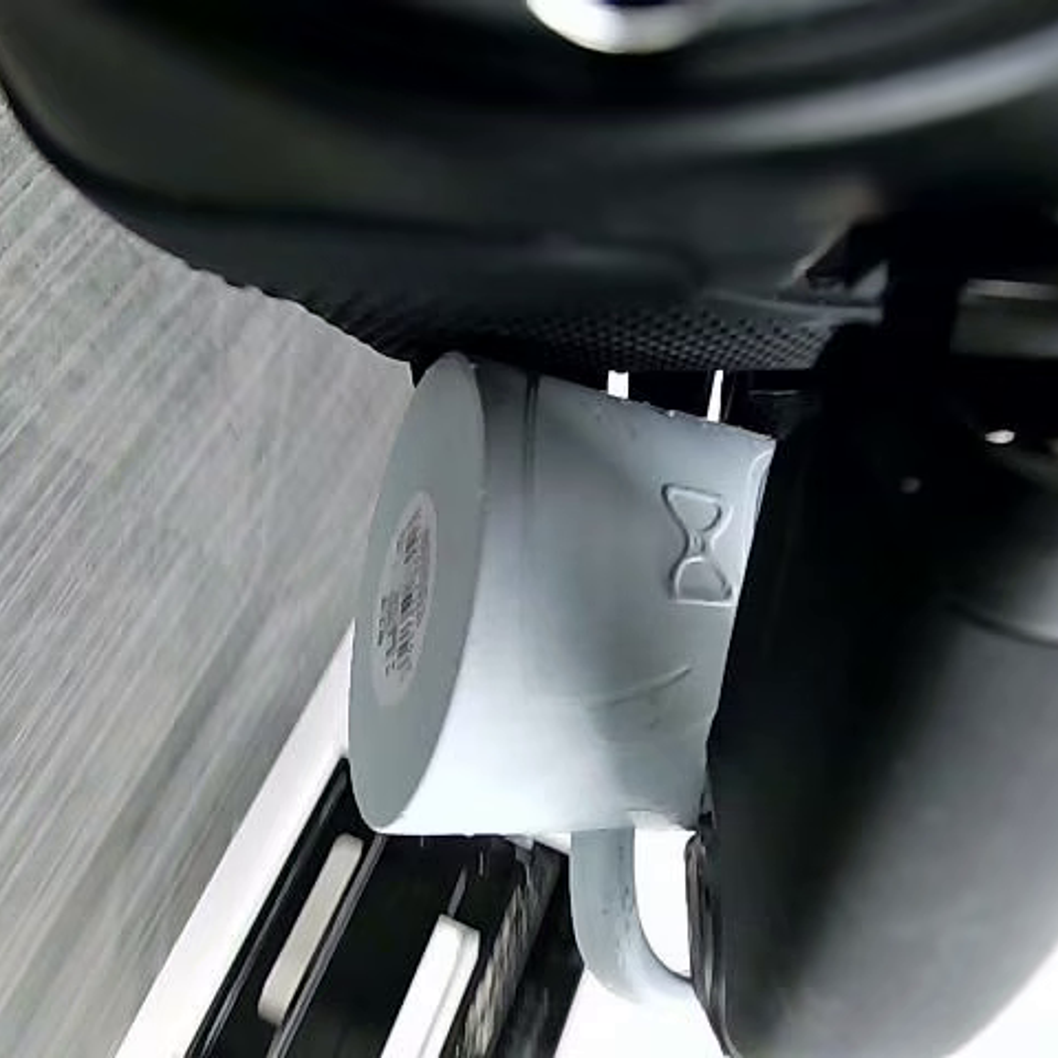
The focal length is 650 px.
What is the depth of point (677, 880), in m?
0.09
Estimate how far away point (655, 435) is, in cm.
8.2
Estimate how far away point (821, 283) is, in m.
0.05
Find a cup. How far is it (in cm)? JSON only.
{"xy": [534, 642], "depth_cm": 7.1}
